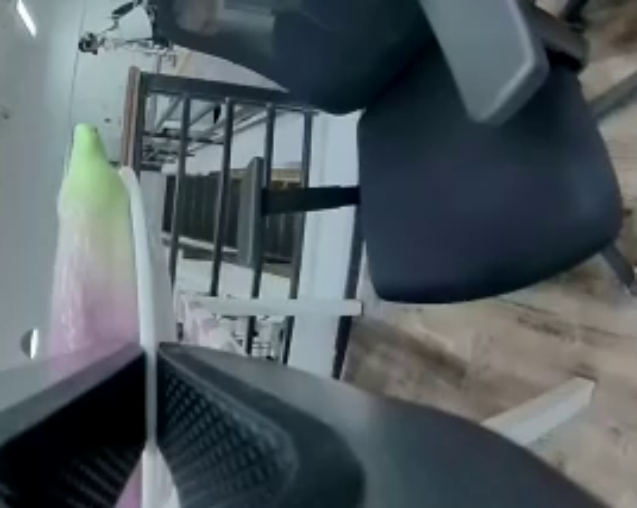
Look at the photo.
- I'd like the distance from the camera to the eggplant seen at (91, 264).
A: 17.3 cm
B: 6.3 cm
C: 10.4 cm
- C
- Report the point-to-point distance between the spot at pixel (333, 98) and the eggplant seen at (91, 264).
A: 42.9 cm
B: 85.2 cm
C: 60.5 cm
- B
- How distant is the spot at pixel (443, 271) from the spot at pixel (388, 290)?
A: 3.3 cm
B: 1.6 cm
C: 13.1 cm
D: 6.5 cm
- C
- Distance of the spot at pixel (383, 164) relative to the spot at pixel (352, 366)?
A: 70.6 cm
B: 142.9 cm
C: 203.3 cm
D: 100.5 cm
- D
